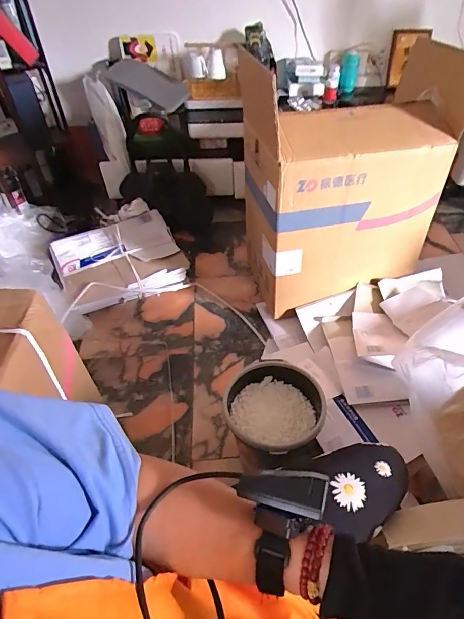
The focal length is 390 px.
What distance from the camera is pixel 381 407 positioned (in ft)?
3.493

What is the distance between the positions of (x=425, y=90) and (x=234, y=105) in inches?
27.96

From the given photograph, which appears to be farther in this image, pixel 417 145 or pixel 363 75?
pixel 363 75

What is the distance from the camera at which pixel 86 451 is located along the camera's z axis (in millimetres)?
310

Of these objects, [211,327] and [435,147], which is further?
[211,327]

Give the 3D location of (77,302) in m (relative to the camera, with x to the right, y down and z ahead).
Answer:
(-0.530, -0.016, 1.388)

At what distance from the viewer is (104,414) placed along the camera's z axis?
0.373m

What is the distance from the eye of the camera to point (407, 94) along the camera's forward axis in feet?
4.270

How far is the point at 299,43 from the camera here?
74.33 inches

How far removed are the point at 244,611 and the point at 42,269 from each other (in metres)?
1.322

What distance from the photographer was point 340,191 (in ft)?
3.632

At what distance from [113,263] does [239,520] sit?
4.219 ft

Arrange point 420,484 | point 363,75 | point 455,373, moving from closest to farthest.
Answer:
point 455,373
point 420,484
point 363,75

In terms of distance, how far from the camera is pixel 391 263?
4.274 ft

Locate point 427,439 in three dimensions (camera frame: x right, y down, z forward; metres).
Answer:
(0.553, 0.369, 1.028)

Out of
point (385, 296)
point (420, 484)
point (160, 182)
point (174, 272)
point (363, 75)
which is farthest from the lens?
point (363, 75)

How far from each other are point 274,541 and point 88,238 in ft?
4.664

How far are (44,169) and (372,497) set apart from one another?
67.25 inches

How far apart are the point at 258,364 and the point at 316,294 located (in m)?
0.464

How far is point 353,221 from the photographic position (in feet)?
3.877

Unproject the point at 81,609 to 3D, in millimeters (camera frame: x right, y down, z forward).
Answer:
(-87, 173, 213)

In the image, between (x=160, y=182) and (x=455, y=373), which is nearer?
(x=455, y=373)

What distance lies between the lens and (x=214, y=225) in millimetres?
1770
